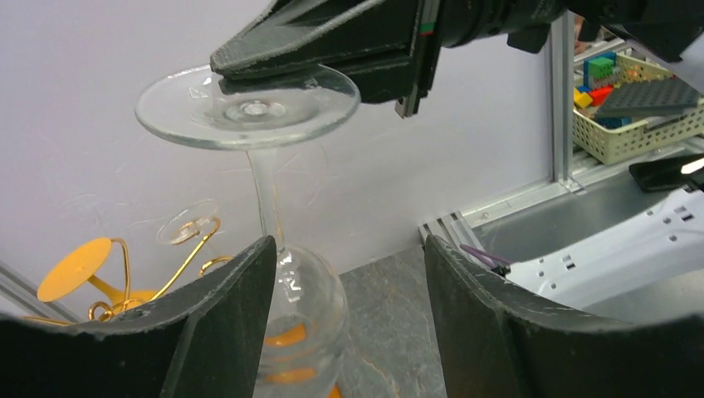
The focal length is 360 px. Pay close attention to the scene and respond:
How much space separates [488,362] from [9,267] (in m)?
0.854

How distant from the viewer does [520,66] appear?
0.580 meters

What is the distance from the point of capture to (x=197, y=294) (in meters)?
0.087

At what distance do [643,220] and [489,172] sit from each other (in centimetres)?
35.7

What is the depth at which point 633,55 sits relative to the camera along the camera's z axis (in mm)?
784

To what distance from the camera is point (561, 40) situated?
0.552 metres

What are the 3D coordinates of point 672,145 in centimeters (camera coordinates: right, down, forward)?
(57.5, -10.0, 64.7)

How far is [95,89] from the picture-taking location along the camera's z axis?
0.497 m

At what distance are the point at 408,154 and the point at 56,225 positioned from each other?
615 mm

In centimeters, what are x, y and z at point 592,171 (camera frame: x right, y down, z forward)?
(45.0, -5.6, 68.2)

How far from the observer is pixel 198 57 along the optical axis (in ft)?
1.624

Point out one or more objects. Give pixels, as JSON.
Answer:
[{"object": "bowl", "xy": [303, 315]}]

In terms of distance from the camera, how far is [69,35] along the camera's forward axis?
18.00 inches

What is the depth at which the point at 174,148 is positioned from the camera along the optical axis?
56.3 cm

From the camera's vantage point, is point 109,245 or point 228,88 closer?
point 228,88

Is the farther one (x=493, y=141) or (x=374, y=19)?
(x=493, y=141)

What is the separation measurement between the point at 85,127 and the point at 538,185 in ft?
2.576

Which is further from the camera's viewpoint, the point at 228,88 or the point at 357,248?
the point at 357,248
